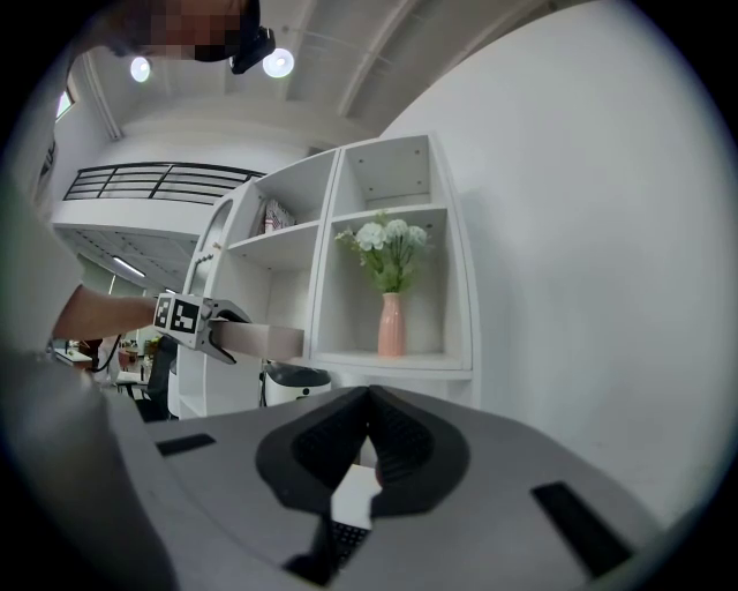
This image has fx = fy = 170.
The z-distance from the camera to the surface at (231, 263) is 0.506 meters.
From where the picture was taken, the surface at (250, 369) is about 0.566 meters away.
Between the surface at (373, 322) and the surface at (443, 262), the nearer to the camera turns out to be the surface at (443, 262).
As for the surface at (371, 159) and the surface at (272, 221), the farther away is the surface at (272, 221).
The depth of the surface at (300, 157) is 2.724 meters.
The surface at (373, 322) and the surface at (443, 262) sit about 0.271 meters from each other.
